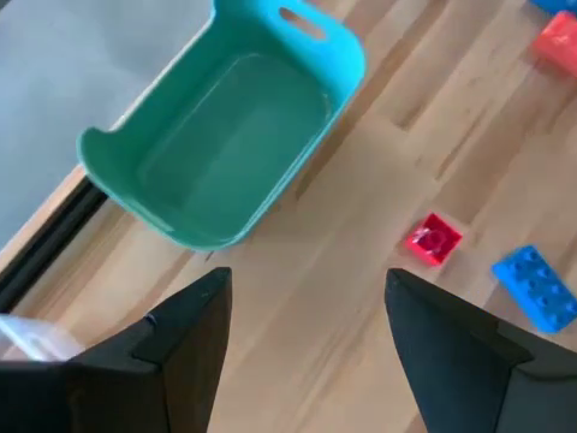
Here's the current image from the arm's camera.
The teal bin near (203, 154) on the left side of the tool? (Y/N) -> Y.
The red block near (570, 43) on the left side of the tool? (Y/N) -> N.
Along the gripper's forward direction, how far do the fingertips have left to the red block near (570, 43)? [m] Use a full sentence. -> Depth-wise, along the approach, the red block near (570, 43) lies in front of the fingers by 0.287 m.
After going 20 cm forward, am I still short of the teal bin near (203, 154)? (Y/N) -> Y.
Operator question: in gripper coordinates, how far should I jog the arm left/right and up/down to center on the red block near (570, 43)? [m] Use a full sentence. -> To line the gripper up with the red block near (570, 43) in its own frame, it should move 0.252 m right and 0.087 m up.
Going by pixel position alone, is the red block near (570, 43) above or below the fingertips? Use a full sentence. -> In the picture, the red block near (570, 43) is above the fingertips.
